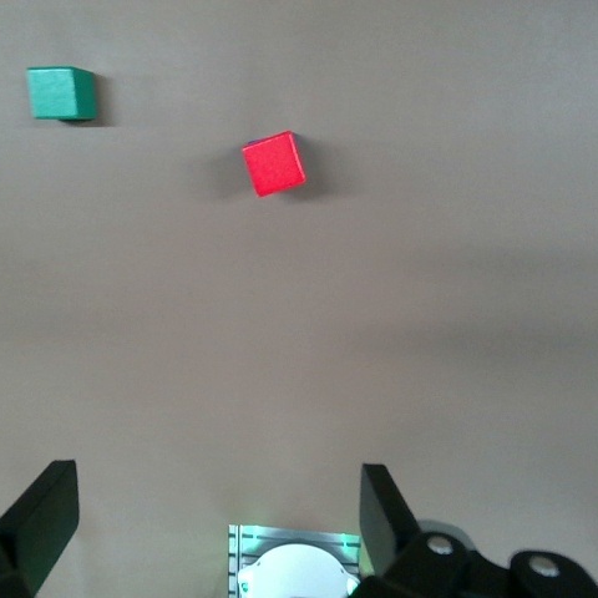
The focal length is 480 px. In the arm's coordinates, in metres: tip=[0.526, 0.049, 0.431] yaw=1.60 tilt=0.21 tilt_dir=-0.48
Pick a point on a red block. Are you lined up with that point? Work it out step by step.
Red block: at (273, 163)
Going straight down, the gripper lands at: (279, 244)
Error right in the picture ≈ -0.004 m
Error up in the picture ≈ 0.095 m
Picture right, in the arm's axes = (cos(yaw), sin(yaw)) = (cos(1.60), sin(1.60)) = (-0.029, 1.000)
Picture up, in the arm's axes = (-sin(yaw), cos(yaw)) = (-1.000, -0.029)
Move = error right * picture right + error up * picture up = -0.004 * (-0.029, 1.000) + 0.095 * (-1.000, -0.029) = (-0.095, -0.007) m
New position = tip + move = (0.526, 0.049) + (-0.095, -0.007) = (0.431, 0.042) m
Length of the move = sqrt((-0.095)^2 + (-0.007)^2) = 0.095 m
Lined up (within 0.02 m)? 0.095 >= 0.02, so no
